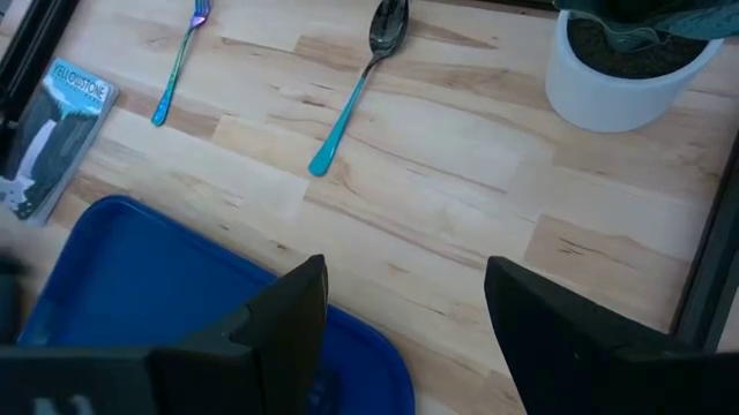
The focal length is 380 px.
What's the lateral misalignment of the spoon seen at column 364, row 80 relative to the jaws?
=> Left 0.023 m
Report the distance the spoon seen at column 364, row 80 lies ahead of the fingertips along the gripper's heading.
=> 0.320 m
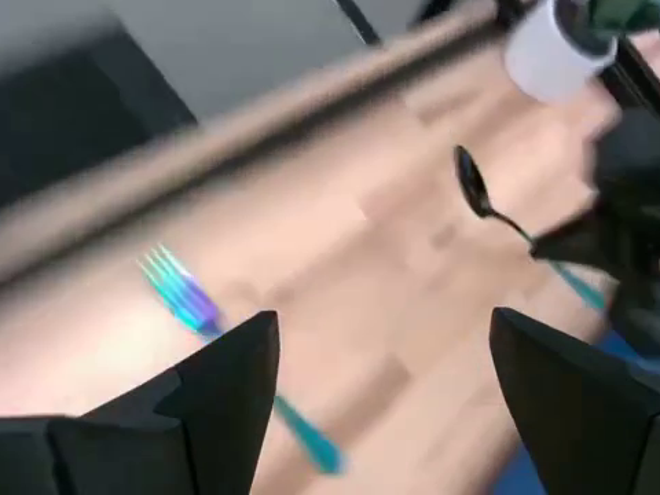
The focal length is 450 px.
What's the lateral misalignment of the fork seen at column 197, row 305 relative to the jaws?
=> Left 0.120 m
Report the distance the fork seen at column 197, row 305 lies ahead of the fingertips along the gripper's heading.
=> 0.201 m
